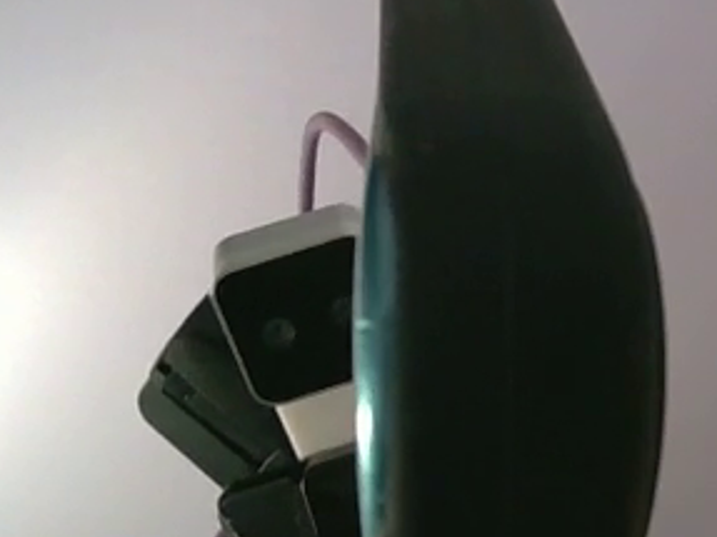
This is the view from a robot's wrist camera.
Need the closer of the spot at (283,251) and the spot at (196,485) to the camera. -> Pretty sure it's the spot at (283,251).
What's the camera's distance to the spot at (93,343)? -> The spot at (93,343) sits about 807mm away.
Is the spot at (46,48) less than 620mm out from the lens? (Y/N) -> N
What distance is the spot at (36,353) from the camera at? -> Approximately 815mm.
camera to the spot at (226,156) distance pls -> Around 775mm.
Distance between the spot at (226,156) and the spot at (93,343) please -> roughly 186mm
